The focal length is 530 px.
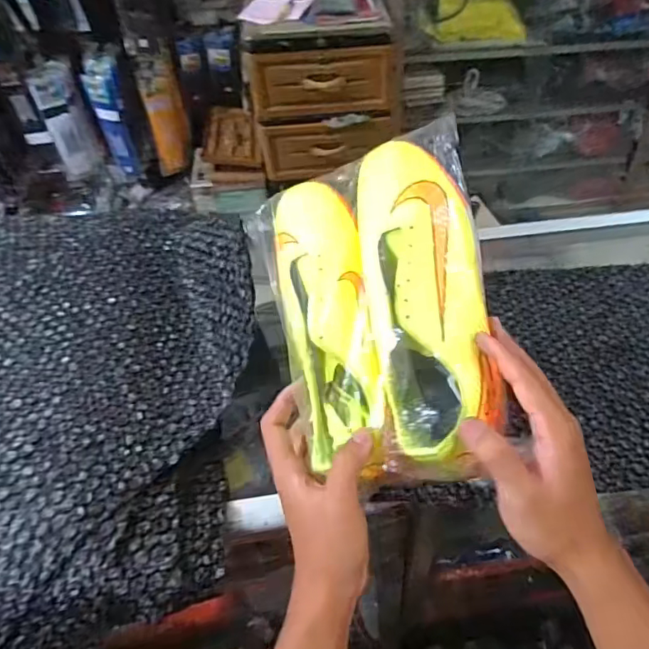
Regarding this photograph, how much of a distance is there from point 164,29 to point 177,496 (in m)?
1.687

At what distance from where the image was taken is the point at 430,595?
118.7 centimetres

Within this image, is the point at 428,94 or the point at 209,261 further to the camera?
the point at 428,94

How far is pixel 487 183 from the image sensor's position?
2.090 meters

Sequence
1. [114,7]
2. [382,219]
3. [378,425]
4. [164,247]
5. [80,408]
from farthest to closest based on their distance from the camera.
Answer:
1. [114,7]
2. [164,247]
3. [80,408]
4. [382,219]
5. [378,425]

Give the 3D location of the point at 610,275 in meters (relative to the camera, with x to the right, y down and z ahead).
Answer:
(0.389, -0.067, 0.682)

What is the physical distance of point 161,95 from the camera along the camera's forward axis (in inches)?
71.67

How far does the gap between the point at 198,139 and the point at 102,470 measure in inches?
66.64

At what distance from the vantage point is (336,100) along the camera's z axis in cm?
159.0

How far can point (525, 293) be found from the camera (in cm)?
67.1

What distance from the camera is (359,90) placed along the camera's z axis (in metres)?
1.579

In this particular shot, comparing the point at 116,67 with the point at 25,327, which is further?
the point at 116,67

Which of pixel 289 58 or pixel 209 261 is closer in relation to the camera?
pixel 209 261

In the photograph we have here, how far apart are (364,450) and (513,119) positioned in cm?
185.0

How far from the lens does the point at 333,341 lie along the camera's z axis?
1.356ft

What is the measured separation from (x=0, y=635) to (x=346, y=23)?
1.572 m

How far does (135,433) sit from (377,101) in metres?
1.382

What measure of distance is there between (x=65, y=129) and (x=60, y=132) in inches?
0.82

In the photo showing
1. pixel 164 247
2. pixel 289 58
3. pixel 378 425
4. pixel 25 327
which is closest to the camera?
pixel 378 425

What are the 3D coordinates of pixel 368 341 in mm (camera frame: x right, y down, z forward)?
(36, 13, 407)

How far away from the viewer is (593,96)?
1.957 meters

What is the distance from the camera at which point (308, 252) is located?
17.90 inches

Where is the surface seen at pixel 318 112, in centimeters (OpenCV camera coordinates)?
(-0.7, -64.6, 161.2)
